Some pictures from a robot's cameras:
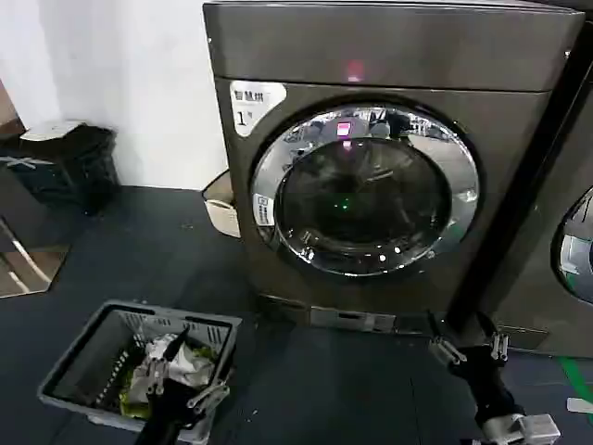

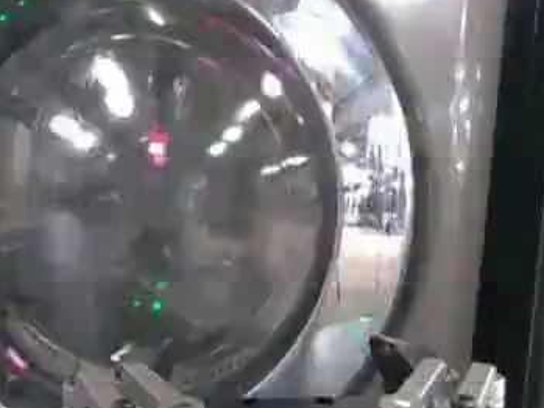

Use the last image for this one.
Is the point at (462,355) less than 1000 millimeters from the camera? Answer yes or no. Yes.
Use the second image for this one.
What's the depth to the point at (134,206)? Approximately 542 millimeters.
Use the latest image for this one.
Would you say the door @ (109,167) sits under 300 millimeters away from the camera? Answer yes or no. No.
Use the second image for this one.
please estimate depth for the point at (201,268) Looks like 537 millimeters.
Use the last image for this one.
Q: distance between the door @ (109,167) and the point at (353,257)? About 268 millimeters.
